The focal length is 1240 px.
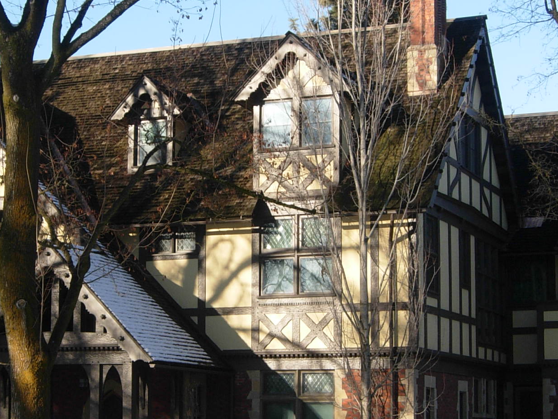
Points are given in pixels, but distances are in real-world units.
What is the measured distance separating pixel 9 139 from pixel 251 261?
10154mm

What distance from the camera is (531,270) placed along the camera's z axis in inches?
1259

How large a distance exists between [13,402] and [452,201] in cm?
1276

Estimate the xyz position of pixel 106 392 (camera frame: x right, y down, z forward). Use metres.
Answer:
(-3.93, 4.17, 28.11)

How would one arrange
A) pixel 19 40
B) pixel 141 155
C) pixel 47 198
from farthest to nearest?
1. pixel 141 155
2. pixel 47 198
3. pixel 19 40

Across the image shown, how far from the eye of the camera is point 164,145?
21239 millimetres

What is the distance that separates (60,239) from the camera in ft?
86.6

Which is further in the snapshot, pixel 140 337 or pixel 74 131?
pixel 74 131

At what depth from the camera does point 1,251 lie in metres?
17.9

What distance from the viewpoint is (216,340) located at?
2770 centimetres

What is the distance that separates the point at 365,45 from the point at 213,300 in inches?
266

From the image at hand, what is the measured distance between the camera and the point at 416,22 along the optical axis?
2875 cm

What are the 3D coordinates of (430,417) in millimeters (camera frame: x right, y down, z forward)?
(3276, 4514, 26969)

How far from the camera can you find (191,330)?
27.7 m

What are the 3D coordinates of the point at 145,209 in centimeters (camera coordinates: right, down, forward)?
(-301, -1, 2798)

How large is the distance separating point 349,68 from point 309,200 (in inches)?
116

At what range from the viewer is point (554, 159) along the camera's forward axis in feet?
107

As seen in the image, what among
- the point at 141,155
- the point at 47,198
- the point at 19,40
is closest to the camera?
the point at 19,40

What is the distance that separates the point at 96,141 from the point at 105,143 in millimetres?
339

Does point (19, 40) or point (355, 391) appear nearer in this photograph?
point (19, 40)

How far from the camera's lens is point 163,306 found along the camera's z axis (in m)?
27.8

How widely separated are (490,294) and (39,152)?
43.8 feet

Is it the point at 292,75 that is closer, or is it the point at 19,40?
the point at 19,40
